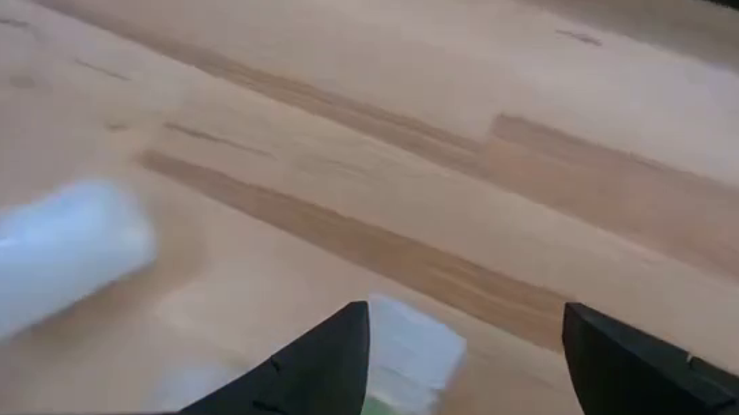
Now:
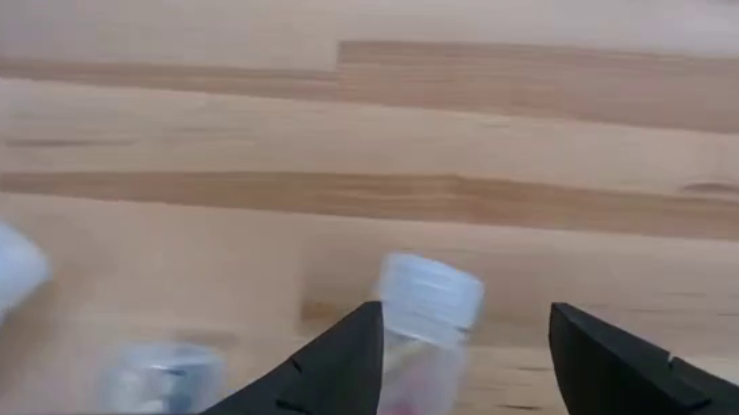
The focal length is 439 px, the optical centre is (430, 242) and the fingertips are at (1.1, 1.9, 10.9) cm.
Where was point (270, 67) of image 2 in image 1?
[419, 120]
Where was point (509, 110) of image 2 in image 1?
[661, 247]
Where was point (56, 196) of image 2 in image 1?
[184, 185]
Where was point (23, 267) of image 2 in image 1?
[133, 243]
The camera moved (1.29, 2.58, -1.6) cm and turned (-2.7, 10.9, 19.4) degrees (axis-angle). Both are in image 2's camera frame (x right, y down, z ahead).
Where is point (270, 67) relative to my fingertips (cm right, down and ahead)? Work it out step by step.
Same point in image 1: (419, 120)
Lens distortion: small
With the camera's turn undone = (419, 120) rotated by (2.7, -10.9, -19.4) degrees = (289, 119)
Disparity in y = 119 - 67 = 52 px
Pixels from centre = 119 - 242 = -123 px
Depth = (focal length * move down - pixels from centre * move ahead) / disparity = (439 * 2.58 - (-123) * (-1.6)) / 52 = (1132.62 - 196.8) / 52 = 935.82 / 52 = 18.0 cm
Right of the camera = (x - centre x) * depth / focal length = (270 - 430) * 18.0 / 439 = -6.6 cm
Down from the camera = (y - centre y) * depth / focal length = (67 - 242) * 18.0 / 439 = -7.2 cm
From the fingertips = (right, down, depth) - fingertips = (-6.6, -7.2, 18.0) - (1.1, 1.9, 10.9) = (-7.7, -9.1, 7.1) cm
Would closing now pinch that exact spot? no
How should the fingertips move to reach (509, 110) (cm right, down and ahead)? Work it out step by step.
Same point in image 1: (661, 247)
Lens distortion: small
With the camera's turn undone = (661, 247) rotated by (2.7, -10.9, -19.4) degrees = (551, 169)
Disparity in y = 169 - 110 = 59 px
Pixels from centre = 169 - 242 = -73 px
Depth = (focal length * move down - pixels from centre * move ahead) / disparity = (439 * 2.58 - (-73) * (-1.6)) / 59 = (1132.62 - 116.8) / 59 = 1015.82 / 59 = 17.2 cm
Right of the camera = (x - centre x) * depth / focal length = (509 - 430) * 17.2 / 439 = 3.1 cm
Down from the camera = (y - centre y) * depth / focal length = (110 - 242) * 17.2 / 439 = -5.2 cm
From the fingertips = (right, down, depth) - fingertips = (3.1, -5.2, 17.2) - (1.1, 1.9, 10.9) = (2.0, -7.1, 6.3) cm
Would closing now pinch that exact spot? no
